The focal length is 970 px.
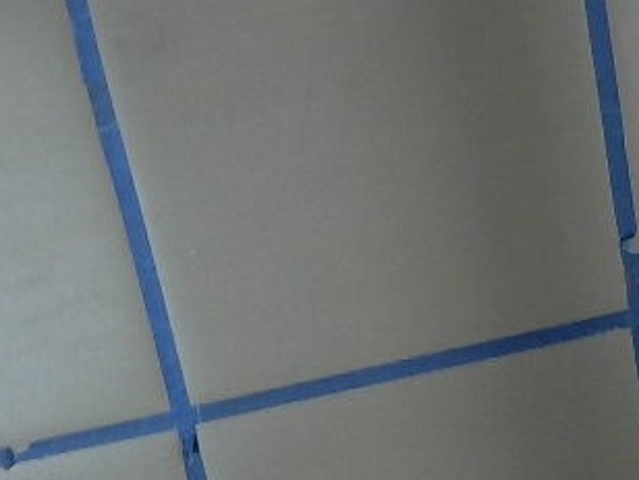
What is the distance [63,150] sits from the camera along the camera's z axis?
455 millimetres

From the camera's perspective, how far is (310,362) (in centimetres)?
49.6

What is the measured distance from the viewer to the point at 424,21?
0.45 m

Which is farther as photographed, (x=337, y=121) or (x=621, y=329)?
(x=621, y=329)

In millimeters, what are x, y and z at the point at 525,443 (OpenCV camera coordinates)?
(107, 105, 519)

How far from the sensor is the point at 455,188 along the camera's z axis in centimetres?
47.5

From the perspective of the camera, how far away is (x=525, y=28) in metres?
0.46

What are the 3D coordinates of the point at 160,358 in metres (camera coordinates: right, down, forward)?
(-0.080, 0.059, 0.489)

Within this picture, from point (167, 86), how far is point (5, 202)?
9.7 centimetres

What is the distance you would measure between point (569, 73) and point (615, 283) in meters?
0.11

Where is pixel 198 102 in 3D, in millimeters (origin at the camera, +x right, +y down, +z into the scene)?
(-58, -65, 453)

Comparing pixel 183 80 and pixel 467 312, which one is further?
pixel 467 312

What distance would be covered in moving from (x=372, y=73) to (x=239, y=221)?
96 millimetres

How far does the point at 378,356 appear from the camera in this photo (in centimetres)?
49.8

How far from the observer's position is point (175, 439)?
50.3 centimetres

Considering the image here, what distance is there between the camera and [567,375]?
50.9cm

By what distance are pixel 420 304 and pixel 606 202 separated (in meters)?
0.10

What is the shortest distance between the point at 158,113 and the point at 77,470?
0.626ft

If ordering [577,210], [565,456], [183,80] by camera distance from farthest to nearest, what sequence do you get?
[565,456] > [577,210] > [183,80]

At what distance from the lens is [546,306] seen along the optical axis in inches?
19.57

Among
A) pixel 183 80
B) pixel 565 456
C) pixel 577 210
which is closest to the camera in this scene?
pixel 183 80

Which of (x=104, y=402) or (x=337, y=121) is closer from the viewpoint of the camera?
(x=337, y=121)

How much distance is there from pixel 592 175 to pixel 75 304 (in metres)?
0.26
